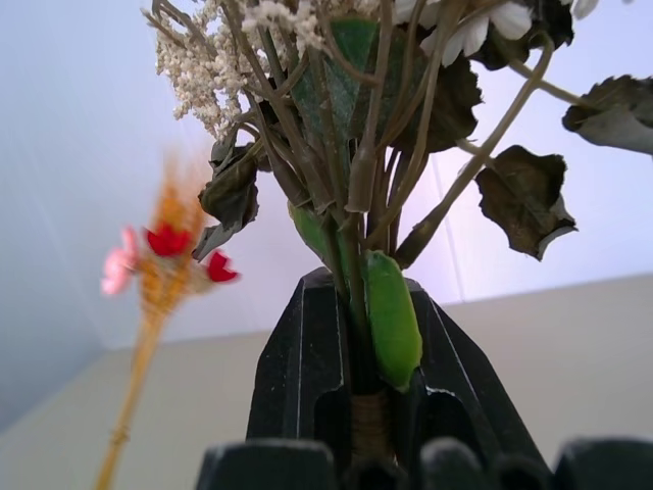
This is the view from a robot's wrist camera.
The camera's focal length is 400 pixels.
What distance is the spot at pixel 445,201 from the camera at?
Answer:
11.3cm.
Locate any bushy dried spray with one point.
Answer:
357,162
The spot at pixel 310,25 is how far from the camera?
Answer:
7.1cm.
